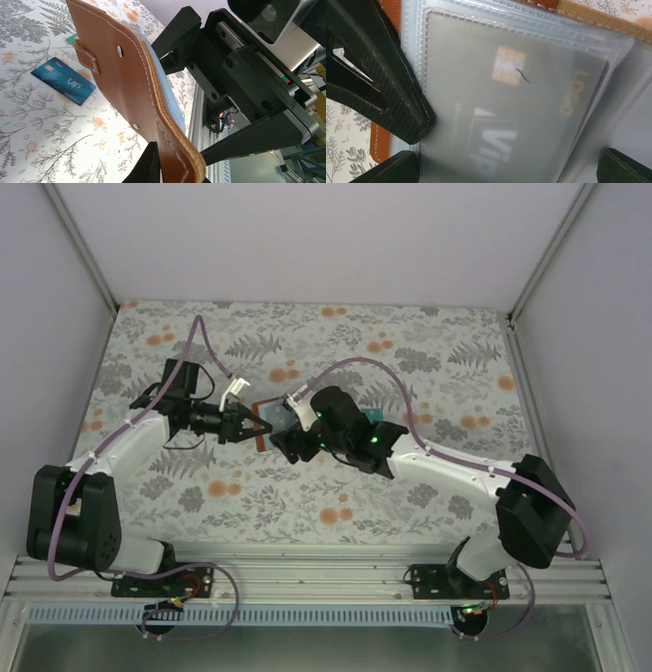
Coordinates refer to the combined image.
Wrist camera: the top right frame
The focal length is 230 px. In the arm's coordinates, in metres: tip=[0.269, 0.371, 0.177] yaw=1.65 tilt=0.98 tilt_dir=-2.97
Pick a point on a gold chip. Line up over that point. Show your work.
Gold chip: pixel (505, 69)
Where the gripper would land: (510, 162)
Offset right in the picture ~ 0.004 m
Offset up in the picture ~ 0.018 m
Picture right, in the arm's axes = (cos(yaw), sin(yaw)) = (cos(1.65), sin(1.65)) = (-0.079, 0.997)
Picture up, in the arm's axes = (-sin(yaw), cos(yaw)) = (-0.997, -0.079)
Move = offset right * picture right + offset up * picture up = 0.004 * (-0.079, 0.997) + 0.018 * (-0.997, -0.079) = (-0.018, 0.003) m
Target = tip + move = (0.269, 0.371) + (-0.018, 0.003) = (0.251, 0.374) m
Distance to move = sqrt((-0.018)**2 + 0.003**2) = 0.018 m
Already lined up (within 0.02 m)? 0.018 < 0.02, so yes
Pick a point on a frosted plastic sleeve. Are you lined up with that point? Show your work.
Frosted plastic sleeve: pixel (438, 21)
Where the gripper would land: (510, 162)
Offset right in the picture ~ -0.013 m
Offset up in the picture ~ 0.029 m
Picture right, in the arm's axes = (cos(yaw), sin(yaw)) = (cos(1.65), sin(1.65)) = (-0.079, 0.997)
Picture up, in the arm's axes = (-sin(yaw), cos(yaw)) = (-0.997, -0.079)
Move = offset right * picture right + offset up * picture up = -0.013 * (-0.079, 0.997) + 0.029 * (-0.997, -0.079) = (-0.028, -0.015) m
Target = tip + move = (0.269, 0.371) + (-0.028, -0.015) = (0.241, 0.356) m
Distance to move = sqrt((-0.028)**2 + (-0.015)**2) = 0.032 m
Lined up (within 0.02 m)? 0.032 >= 0.02, so no
